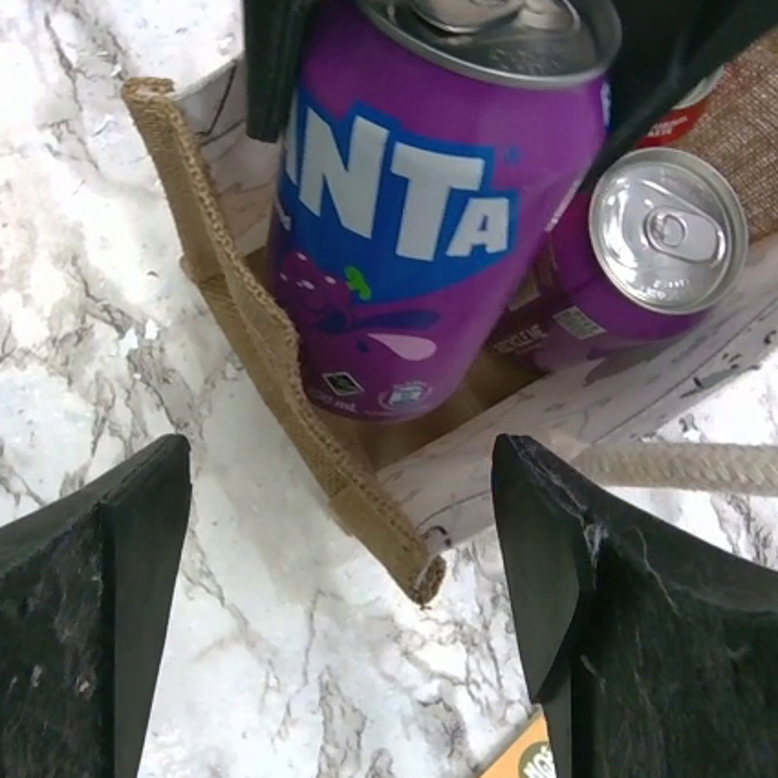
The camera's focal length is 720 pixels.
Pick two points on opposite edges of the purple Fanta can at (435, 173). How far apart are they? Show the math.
True size ≈ 5.9 cm
Endpoints: (283, 142), (567, 200)
Apparent size = sqrt((567 - 283)^2 + (200 - 142)^2) = 290 px
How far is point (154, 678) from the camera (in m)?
0.12
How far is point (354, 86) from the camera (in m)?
0.13
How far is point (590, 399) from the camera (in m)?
0.26
